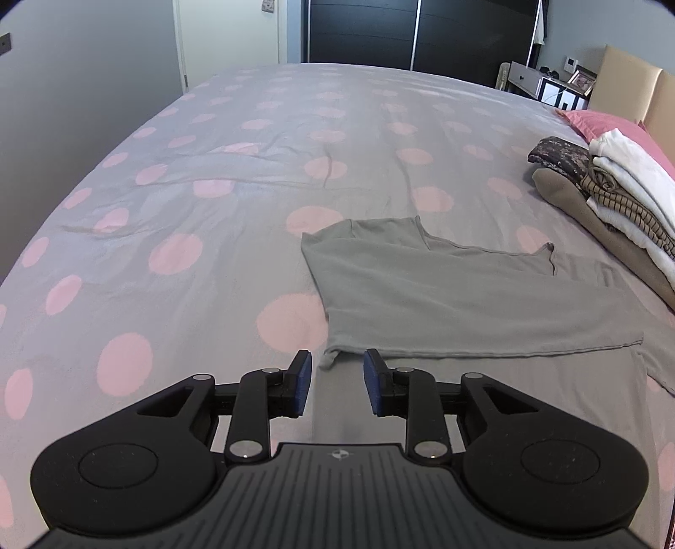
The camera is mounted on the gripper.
Pick the nearer of pixel x=381, y=159 and pixel x=364, y=284.
Answer:
That's pixel x=364, y=284.
Estimate the camera's range to pixel x=363, y=181. Report lengths in mm.
Answer:
It's roughly 480 mm from the lens.
What is the depth value of pixel x=364, y=222? Report lengths in mm.
Answer:
Approximately 397 mm.
In the actual world, pixel x=210, y=180 is how far from pixel x=364, y=284? Report lengths in mm.
Answer:
About 319 mm, straight-line.
what is distance of pixel x=265, y=182 to the camera
Report lengths in mm.
Answer:
Depth: 467 mm.
